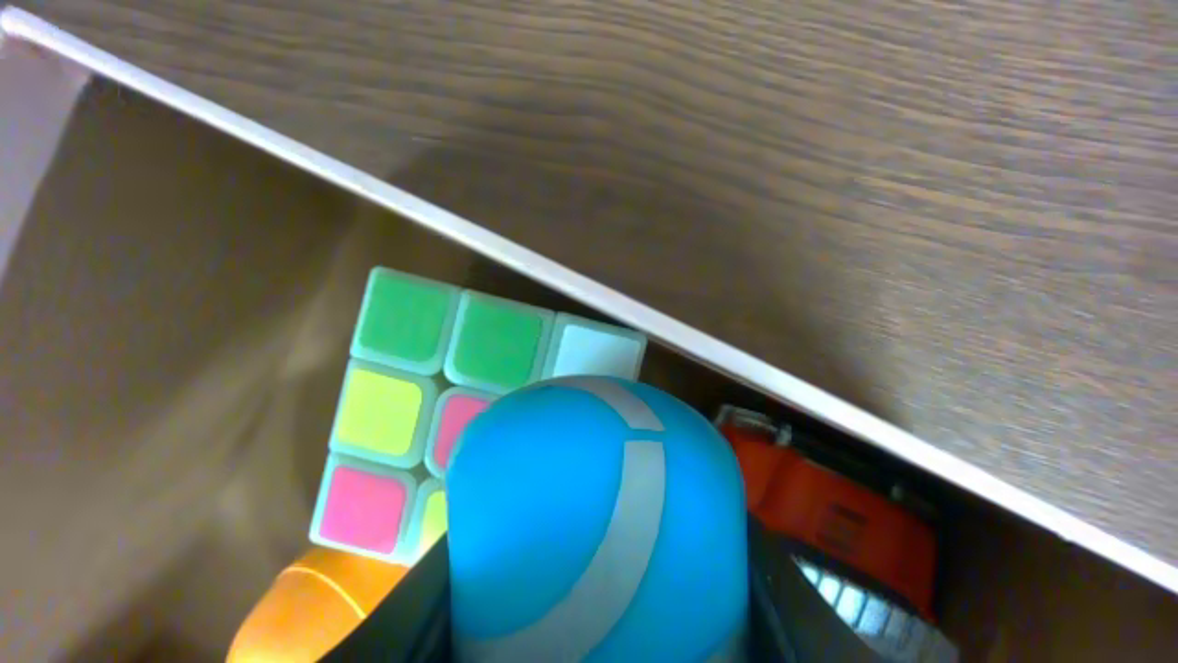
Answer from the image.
Query: If this camera image were flipped horizontally once, which side of the pastel puzzle cube @ [387, 396] would the blue ball be on: left or right?
Result: left
Query: To list the blue ball ahead of the pastel puzzle cube @ [387, 396] when naming things across the image from one edge to the other, which edge, left or right, do you begin at?
Result: right
